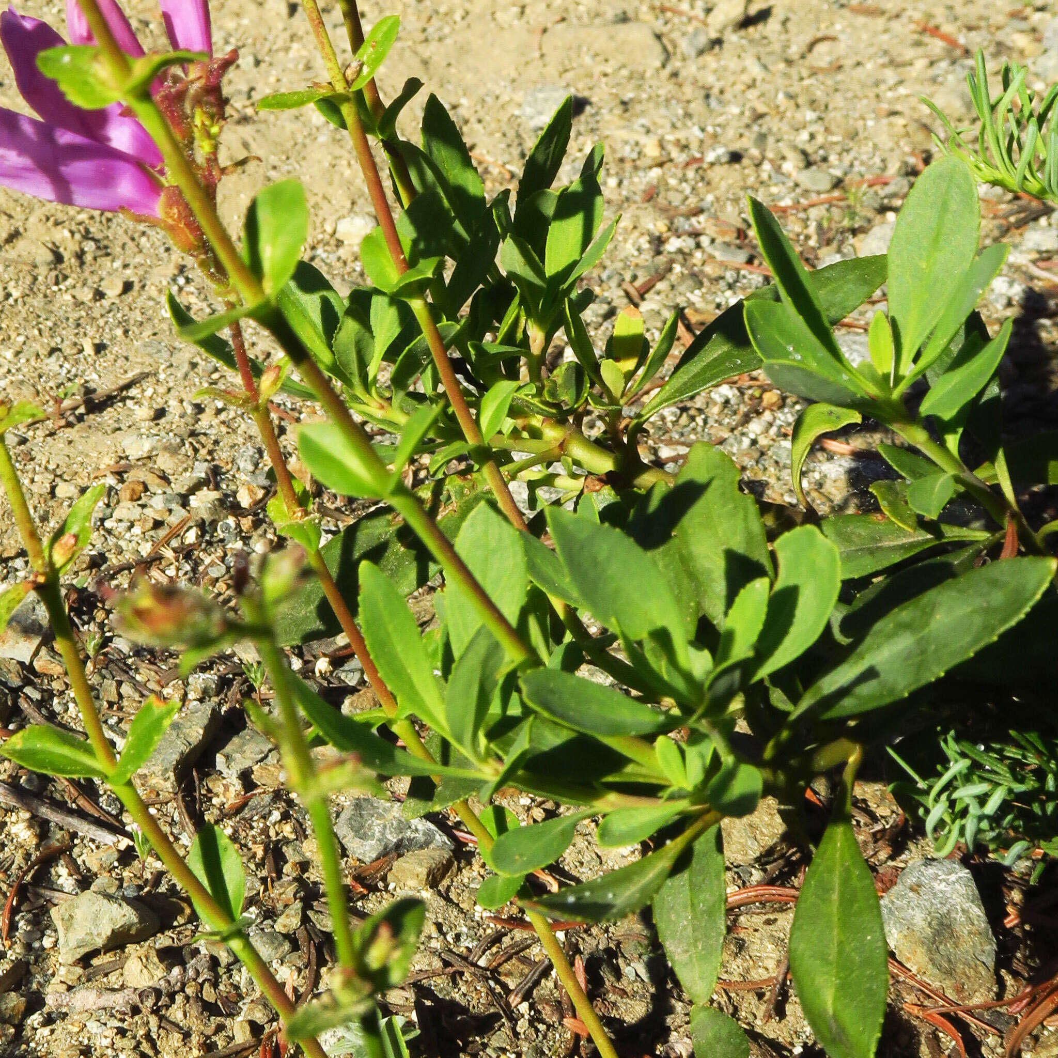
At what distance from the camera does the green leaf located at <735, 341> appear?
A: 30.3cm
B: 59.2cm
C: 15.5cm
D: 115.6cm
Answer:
A: 30.3cm
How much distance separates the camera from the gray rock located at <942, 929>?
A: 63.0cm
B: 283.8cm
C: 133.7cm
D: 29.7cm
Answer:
D: 29.7cm
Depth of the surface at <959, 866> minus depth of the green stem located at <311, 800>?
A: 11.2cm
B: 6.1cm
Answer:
A: 11.2cm
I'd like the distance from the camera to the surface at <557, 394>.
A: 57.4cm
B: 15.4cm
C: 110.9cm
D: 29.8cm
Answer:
D: 29.8cm
